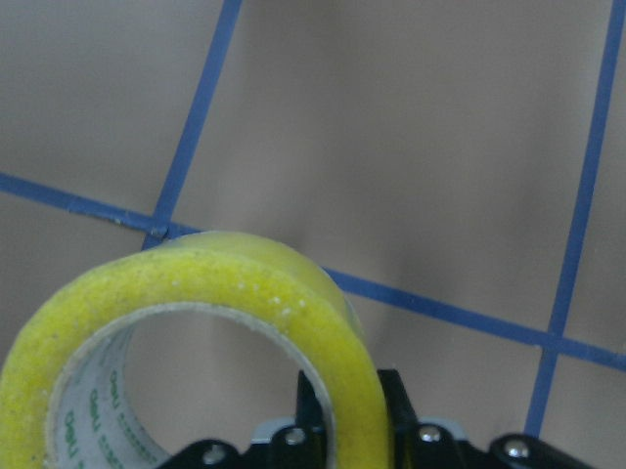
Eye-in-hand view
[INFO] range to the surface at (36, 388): 12.2 centimeters.
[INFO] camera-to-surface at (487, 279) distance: 27.0 centimeters.
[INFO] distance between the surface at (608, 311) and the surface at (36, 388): 29.6 centimeters.
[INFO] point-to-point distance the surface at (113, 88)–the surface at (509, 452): 26.3 centimeters.
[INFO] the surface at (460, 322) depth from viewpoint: 26.7 centimeters.
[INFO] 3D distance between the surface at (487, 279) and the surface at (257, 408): 15.3 centimeters.
